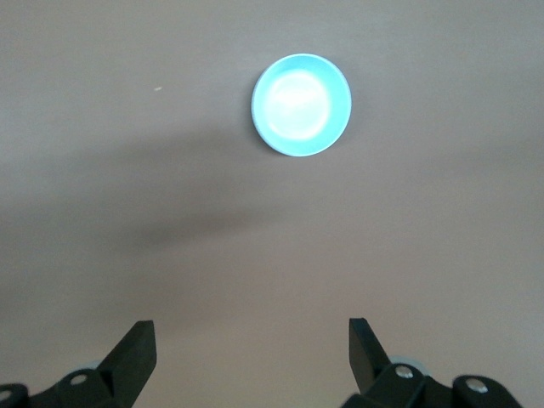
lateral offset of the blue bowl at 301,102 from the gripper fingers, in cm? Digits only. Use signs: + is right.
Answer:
4.9
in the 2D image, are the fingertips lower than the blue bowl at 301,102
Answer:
yes
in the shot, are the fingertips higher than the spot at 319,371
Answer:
yes
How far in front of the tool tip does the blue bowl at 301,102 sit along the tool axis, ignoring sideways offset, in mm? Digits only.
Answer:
286
